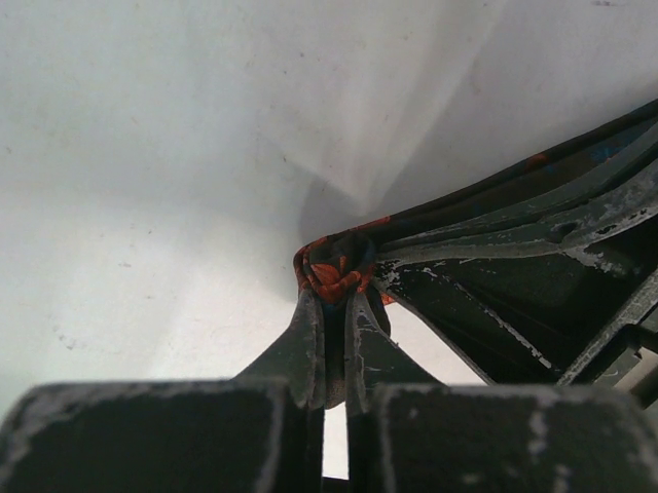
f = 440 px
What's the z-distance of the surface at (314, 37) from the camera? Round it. Around 15cm.
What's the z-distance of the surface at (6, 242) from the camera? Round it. Around 15cm.
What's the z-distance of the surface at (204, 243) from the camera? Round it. Around 17cm.
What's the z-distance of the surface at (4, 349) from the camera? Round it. Around 16cm.
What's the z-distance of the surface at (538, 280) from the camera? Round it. Around 13cm.
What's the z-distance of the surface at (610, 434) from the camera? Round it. Around 3cm.
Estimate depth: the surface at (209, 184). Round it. Around 16cm.
